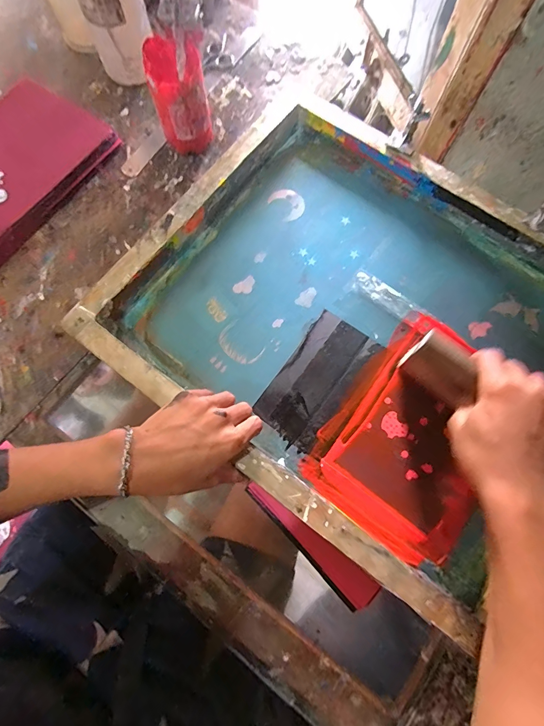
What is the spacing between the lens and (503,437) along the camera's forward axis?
27.7cm

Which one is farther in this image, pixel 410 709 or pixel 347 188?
pixel 347 188

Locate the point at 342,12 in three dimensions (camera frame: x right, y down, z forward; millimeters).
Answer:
(127, -628, 657)

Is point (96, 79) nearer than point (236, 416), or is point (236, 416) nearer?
point (236, 416)

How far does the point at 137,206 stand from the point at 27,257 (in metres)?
0.16

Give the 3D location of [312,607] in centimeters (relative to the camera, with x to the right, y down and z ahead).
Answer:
(9.6, 58.4, 87.6)

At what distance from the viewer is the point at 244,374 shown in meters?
0.43

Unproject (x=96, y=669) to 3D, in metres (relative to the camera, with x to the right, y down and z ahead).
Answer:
(-0.179, 0.314, 0.374)

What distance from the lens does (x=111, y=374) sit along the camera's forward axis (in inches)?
32.87

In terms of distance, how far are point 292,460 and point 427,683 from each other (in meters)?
0.24

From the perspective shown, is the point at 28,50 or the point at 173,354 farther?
the point at 28,50

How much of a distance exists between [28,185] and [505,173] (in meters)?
0.68

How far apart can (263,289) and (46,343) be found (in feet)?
0.89

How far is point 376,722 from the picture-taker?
1.139ft

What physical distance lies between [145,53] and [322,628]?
1045 millimetres

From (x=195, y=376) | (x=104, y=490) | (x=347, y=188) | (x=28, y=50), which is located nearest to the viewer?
(x=104, y=490)

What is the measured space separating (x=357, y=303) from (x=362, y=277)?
0.03m

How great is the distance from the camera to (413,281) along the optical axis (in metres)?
0.47

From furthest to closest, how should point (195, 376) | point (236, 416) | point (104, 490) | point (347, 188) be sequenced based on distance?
point (347, 188), point (195, 376), point (236, 416), point (104, 490)

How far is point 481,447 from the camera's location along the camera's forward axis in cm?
28.5

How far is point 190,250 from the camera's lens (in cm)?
47.5

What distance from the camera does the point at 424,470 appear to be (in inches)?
15.98

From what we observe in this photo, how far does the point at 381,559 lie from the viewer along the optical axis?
34.5 cm
